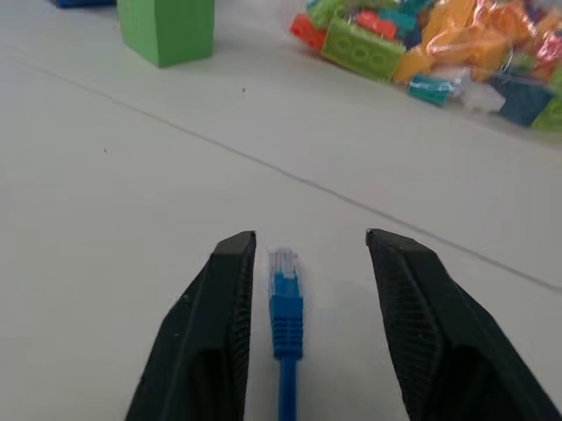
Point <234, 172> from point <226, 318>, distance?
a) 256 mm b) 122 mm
b)
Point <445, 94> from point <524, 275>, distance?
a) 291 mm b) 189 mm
b)
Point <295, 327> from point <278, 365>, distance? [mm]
12 mm
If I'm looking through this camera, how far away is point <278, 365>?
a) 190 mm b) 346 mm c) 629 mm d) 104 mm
d)
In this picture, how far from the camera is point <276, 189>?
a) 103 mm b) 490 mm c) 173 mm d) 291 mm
c)
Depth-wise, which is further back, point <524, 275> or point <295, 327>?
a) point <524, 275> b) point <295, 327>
a)
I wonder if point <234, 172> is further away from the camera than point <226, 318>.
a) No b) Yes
b)
